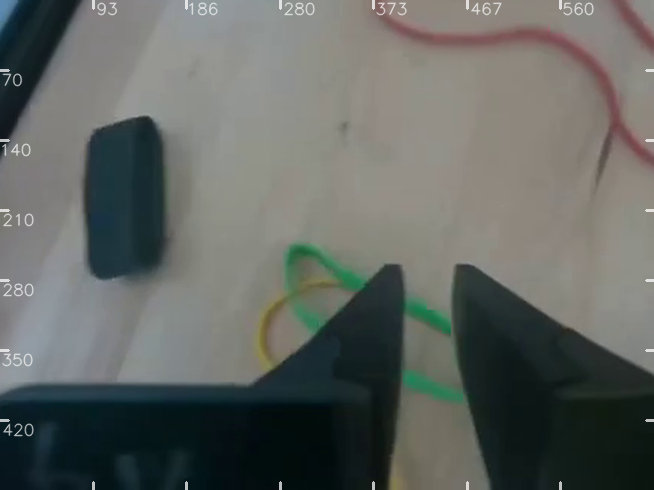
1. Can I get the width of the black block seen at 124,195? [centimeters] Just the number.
2.6
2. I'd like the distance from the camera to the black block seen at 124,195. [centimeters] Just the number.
16.2
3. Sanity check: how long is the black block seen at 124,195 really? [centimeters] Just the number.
5.4
